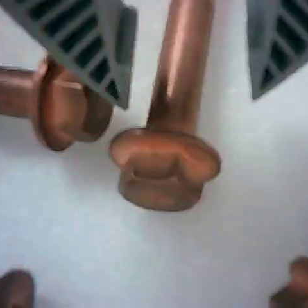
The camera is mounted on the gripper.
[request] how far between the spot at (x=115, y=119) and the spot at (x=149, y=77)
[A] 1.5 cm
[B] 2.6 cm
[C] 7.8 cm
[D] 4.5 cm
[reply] B
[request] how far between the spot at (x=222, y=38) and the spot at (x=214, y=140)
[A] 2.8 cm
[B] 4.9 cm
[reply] B
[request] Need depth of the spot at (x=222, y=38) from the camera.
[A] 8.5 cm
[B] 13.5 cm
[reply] B
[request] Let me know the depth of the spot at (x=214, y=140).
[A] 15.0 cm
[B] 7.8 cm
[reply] A
